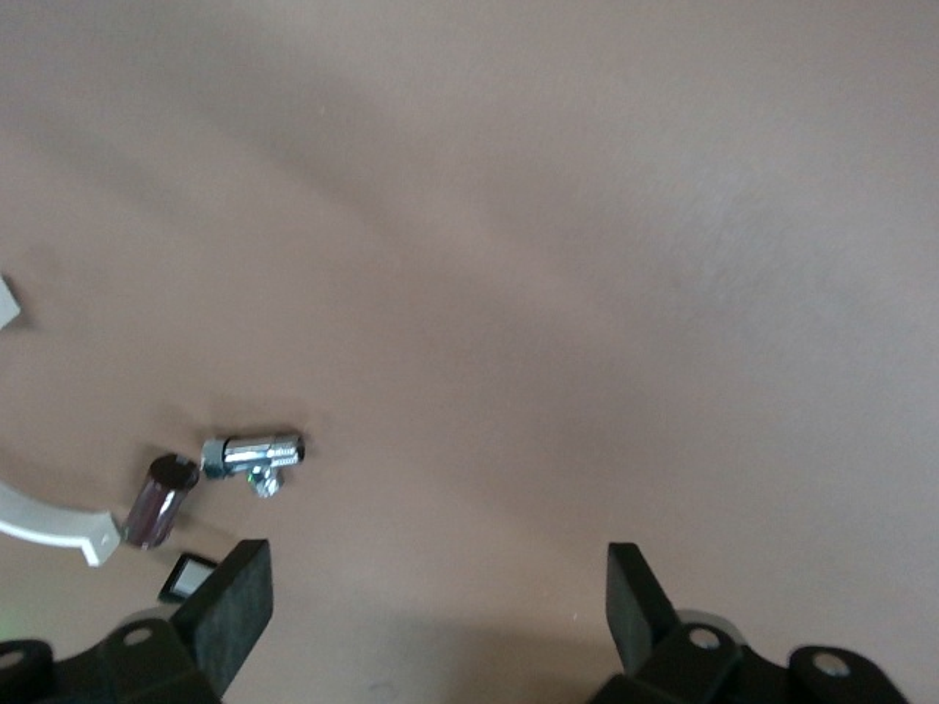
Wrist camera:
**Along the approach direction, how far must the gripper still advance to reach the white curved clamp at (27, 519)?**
roughly 20.1 cm

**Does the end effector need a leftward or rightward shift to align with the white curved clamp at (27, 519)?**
left

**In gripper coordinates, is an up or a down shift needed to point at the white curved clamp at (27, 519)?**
down

